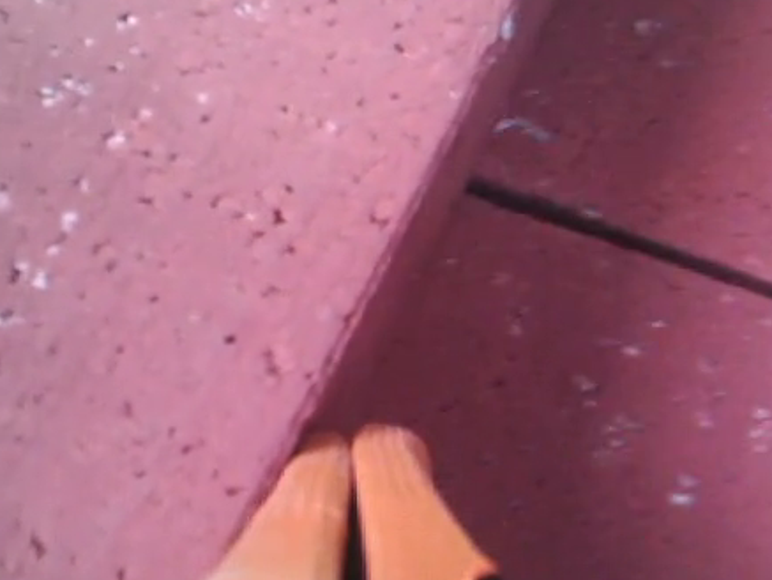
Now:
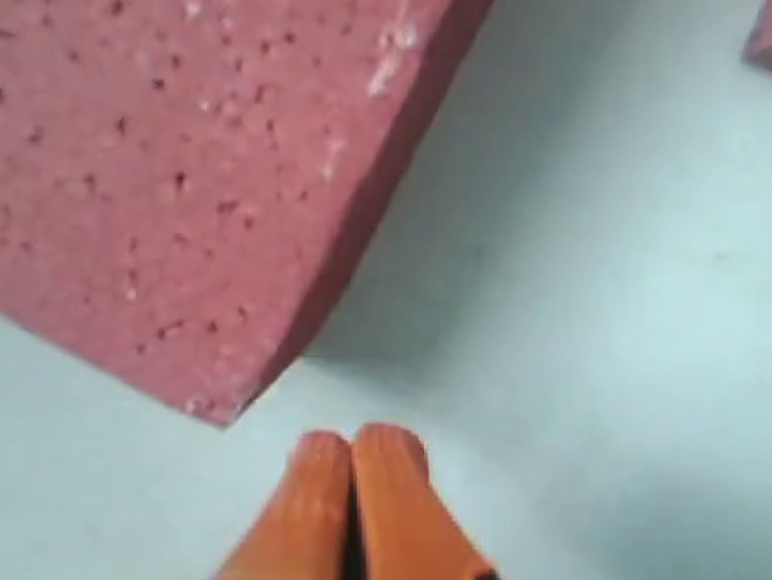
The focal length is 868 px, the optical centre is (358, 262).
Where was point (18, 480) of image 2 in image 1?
out of view
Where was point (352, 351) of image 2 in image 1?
out of view
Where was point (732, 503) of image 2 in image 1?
out of view
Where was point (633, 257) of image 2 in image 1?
out of view
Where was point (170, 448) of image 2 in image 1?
out of view
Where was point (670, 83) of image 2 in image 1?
out of view
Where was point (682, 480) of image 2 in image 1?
out of view
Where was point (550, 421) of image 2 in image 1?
out of view
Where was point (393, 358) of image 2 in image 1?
out of view
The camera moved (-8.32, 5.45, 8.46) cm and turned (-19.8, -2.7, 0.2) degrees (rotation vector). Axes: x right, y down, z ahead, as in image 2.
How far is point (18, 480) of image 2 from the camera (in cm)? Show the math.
Same point in image 1: out of view, so can't triangulate
Depth ≈ 19.1 cm
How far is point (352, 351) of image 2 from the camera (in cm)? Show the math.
Same point in image 1: out of view, so can't triangulate
Depth ≈ 17.7 cm
